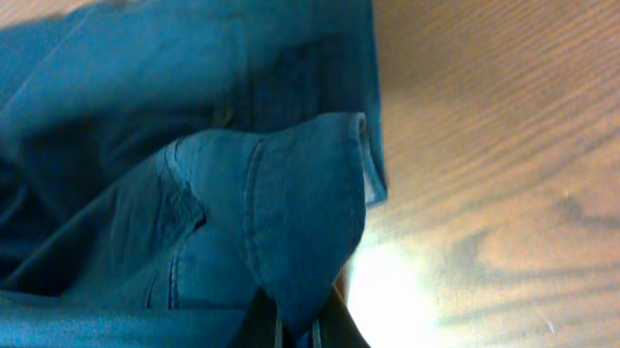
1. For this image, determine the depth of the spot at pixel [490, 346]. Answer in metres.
0.241 metres
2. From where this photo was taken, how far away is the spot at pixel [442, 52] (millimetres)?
236 millimetres
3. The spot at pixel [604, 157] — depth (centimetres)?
22.4 centimetres
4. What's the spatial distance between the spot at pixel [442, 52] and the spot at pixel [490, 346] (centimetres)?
20.8 centimetres
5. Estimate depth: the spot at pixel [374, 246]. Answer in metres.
0.251 metres
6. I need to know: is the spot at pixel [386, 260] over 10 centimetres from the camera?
yes
